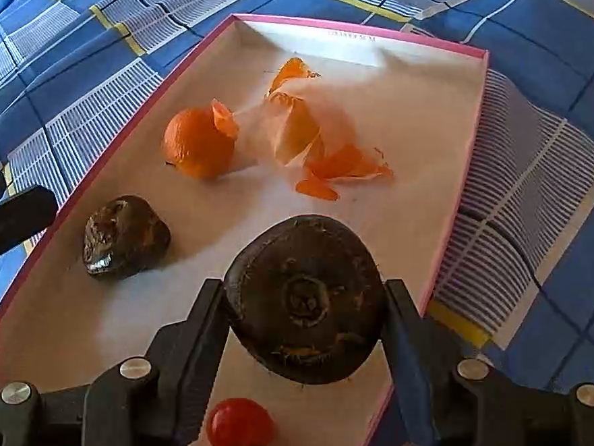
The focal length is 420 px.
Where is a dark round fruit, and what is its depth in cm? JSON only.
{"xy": [305, 296], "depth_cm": 10.2}
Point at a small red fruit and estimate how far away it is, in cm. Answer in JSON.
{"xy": [242, 430], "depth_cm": 13.2}
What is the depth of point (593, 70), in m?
0.244
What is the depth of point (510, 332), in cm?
14.7
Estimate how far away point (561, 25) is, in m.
0.271
